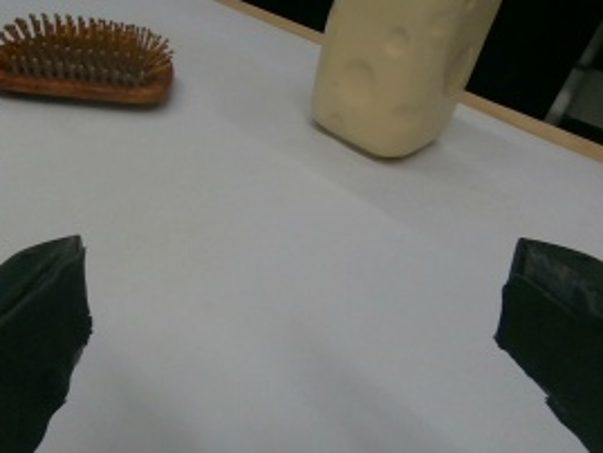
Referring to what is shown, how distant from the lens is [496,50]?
1.690 meters

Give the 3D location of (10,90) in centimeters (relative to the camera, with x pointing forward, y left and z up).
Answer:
(30.8, 19.6, 9.2)

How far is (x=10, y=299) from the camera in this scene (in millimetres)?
64

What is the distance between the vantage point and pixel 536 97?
1.659 metres

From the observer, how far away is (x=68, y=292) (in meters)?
0.078

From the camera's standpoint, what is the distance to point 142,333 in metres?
0.188

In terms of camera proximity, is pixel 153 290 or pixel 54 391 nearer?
pixel 54 391

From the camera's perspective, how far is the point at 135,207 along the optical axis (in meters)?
0.248

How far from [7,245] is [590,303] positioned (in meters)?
0.220

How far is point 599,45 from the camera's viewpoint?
1500mm

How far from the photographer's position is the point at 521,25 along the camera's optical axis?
158.9 cm

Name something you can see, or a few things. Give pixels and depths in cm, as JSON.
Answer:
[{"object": "brush", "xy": [70, 61], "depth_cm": 32.1}]

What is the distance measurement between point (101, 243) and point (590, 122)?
5.596 ft

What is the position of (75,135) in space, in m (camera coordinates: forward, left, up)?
(0.292, 0.142, 0.057)

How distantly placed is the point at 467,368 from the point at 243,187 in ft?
0.493

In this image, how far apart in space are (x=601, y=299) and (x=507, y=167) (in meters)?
0.318

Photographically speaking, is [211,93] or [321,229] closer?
[321,229]

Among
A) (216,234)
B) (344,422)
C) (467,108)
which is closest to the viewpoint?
(344,422)
